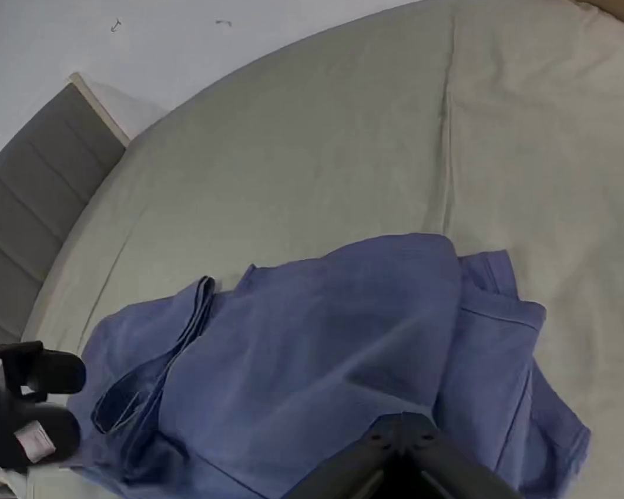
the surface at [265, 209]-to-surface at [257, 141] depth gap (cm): 13
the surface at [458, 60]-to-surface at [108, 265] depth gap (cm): 12
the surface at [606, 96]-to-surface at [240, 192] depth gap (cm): 17
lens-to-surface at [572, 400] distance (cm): 12
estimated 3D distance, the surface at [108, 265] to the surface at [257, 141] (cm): 31
